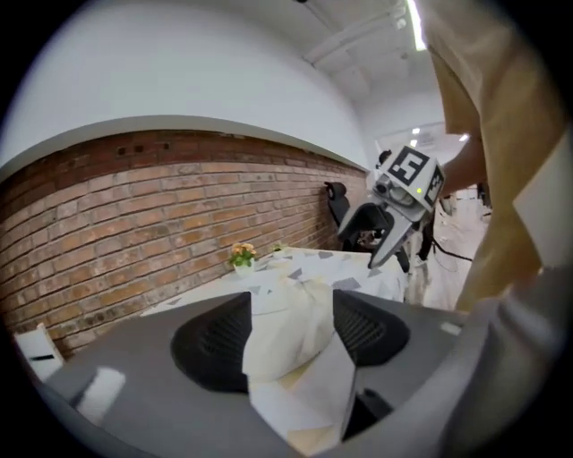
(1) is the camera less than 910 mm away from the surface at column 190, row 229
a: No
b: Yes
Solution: b: Yes
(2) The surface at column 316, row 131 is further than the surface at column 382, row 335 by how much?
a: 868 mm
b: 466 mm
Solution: a: 868 mm
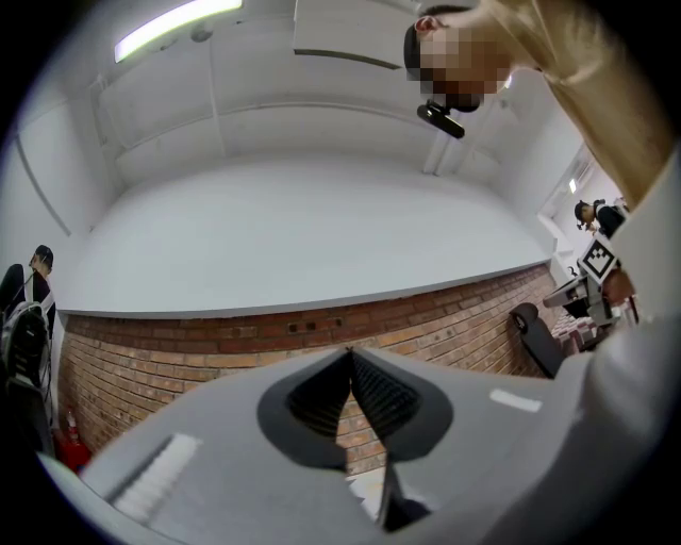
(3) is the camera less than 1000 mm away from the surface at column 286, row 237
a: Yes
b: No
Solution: a: Yes
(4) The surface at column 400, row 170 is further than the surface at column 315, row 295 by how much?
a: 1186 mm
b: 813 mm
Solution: b: 813 mm
